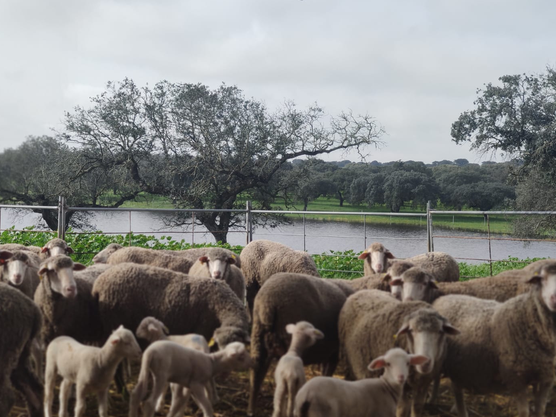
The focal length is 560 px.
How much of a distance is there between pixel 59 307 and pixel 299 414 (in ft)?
8.38

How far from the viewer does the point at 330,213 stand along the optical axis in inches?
441

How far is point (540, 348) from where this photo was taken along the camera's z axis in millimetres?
3958

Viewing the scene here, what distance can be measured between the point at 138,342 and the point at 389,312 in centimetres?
205

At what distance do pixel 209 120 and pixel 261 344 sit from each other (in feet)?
62.9

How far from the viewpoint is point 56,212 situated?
2259 cm

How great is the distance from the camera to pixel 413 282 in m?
4.98

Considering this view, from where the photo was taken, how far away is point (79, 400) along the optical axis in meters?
3.77

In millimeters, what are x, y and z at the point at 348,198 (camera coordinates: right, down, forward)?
(3043, -455, 24124)

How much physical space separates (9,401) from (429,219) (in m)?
8.08

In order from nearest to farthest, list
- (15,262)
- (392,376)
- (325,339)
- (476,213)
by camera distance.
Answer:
1. (392,376)
2. (325,339)
3. (15,262)
4. (476,213)

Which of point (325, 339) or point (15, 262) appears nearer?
point (325, 339)

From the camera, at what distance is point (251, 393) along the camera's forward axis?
4.48 m

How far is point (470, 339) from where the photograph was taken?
13.7 ft

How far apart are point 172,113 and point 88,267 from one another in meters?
18.1

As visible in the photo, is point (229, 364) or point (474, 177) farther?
point (474, 177)

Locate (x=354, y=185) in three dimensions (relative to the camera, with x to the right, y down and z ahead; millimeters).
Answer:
(3273, -981, 23760)

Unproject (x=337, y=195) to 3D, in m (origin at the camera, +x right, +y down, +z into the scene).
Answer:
(2.60, -0.56, 24.08)

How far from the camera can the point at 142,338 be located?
4.46 meters

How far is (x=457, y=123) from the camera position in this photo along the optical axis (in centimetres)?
2199

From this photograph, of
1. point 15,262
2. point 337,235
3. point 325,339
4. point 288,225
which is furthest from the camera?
point 288,225

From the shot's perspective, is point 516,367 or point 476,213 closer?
point 516,367

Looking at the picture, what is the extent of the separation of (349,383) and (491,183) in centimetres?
2300
